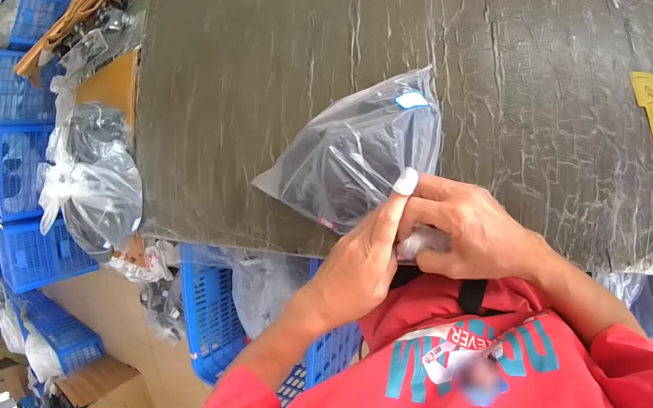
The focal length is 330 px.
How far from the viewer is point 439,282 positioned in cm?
42.1

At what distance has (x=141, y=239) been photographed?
2.025 ft

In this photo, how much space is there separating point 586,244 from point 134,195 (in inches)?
27.91

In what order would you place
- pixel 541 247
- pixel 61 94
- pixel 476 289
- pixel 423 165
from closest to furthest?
pixel 541 247
pixel 423 165
pixel 476 289
pixel 61 94

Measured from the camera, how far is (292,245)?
45.5 centimetres

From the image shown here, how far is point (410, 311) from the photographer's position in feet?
1.291

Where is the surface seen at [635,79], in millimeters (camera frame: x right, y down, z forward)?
(386, -160, 255)

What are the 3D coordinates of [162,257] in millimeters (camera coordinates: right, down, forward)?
(-517, 164, 942)

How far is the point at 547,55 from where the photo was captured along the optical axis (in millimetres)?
307

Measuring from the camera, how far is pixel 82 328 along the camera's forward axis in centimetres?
227.6

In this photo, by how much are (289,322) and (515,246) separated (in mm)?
214

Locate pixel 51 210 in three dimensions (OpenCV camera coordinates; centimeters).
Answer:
(-54.3, 1.0, 48.5)

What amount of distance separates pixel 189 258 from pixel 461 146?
0.742m

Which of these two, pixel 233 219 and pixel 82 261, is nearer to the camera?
pixel 233 219

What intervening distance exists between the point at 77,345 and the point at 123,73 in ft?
8.692

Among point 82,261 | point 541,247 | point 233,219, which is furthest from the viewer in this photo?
point 82,261

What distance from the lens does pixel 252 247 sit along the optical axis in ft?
1.582

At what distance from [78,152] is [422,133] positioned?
622 mm

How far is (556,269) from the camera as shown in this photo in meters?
0.235

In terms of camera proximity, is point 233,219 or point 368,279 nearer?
point 368,279

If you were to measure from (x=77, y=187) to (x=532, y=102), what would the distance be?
74.5 centimetres

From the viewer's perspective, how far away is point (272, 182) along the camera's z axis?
40.8 centimetres

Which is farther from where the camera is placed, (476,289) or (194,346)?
(194,346)
